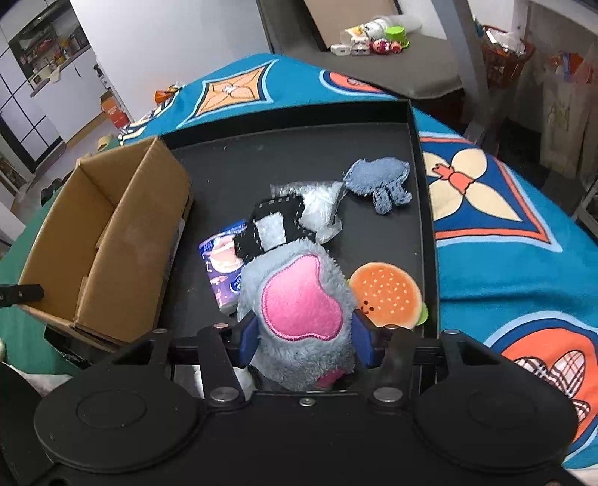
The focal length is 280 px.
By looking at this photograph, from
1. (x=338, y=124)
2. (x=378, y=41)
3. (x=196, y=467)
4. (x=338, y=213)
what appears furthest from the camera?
(x=378, y=41)

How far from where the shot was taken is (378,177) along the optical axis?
0.238 metres

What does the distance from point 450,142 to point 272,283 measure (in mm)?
260

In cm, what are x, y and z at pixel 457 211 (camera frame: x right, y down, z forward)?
(13.7, -3.3, 22.6)

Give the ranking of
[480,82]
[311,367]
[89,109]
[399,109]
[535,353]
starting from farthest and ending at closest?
[89,109] → [480,82] → [399,109] → [535,353] → [311,367]

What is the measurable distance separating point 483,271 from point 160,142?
0.304m

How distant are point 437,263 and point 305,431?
0.156 meters

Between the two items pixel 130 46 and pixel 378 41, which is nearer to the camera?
pixel 378 41

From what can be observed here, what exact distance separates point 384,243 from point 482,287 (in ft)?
0.293

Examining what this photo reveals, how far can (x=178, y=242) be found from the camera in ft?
0.867

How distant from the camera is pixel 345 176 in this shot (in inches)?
10.01

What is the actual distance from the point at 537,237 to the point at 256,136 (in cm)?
34.1

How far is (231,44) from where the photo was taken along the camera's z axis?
118.7 cm

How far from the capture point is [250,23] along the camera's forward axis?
115.0 cm

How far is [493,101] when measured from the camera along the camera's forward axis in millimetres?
416

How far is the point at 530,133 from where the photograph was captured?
488 millimetres

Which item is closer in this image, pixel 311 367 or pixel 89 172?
pixel 311 367

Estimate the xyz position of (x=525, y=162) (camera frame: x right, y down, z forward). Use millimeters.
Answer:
(482, -186, 453)

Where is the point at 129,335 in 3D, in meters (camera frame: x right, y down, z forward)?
(-0.145, 0.072, 0.185)

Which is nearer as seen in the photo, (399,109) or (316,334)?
(316,334)

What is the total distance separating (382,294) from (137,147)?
10.04 inches

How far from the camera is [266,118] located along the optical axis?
318mm

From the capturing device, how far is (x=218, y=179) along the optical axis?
12.16 inches
